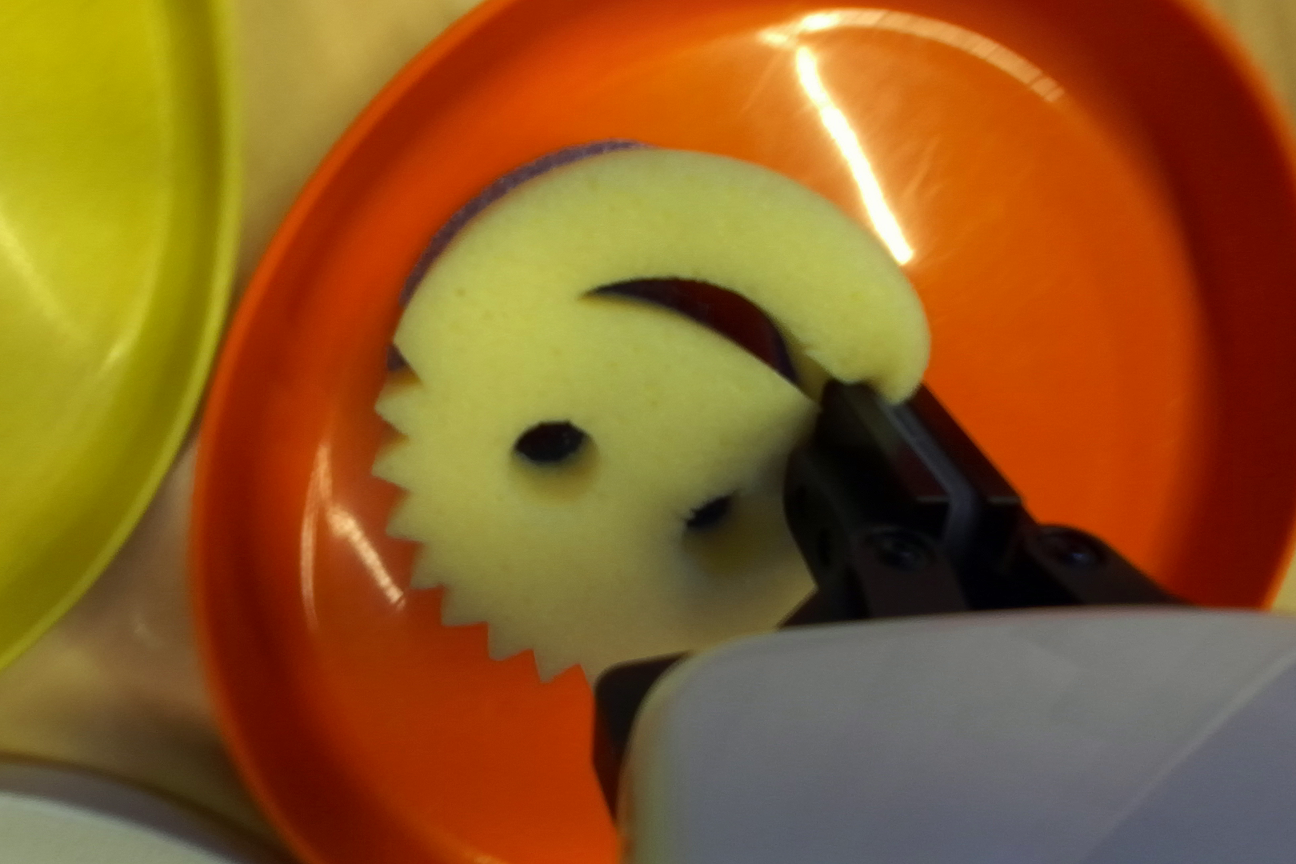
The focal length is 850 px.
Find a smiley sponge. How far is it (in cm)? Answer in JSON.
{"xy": [627, 354], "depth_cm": 14.4}
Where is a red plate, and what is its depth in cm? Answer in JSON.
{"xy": [1042, 320], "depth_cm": 19.9}
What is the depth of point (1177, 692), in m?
0.072
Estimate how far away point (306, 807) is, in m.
0.187
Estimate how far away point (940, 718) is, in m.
0.070
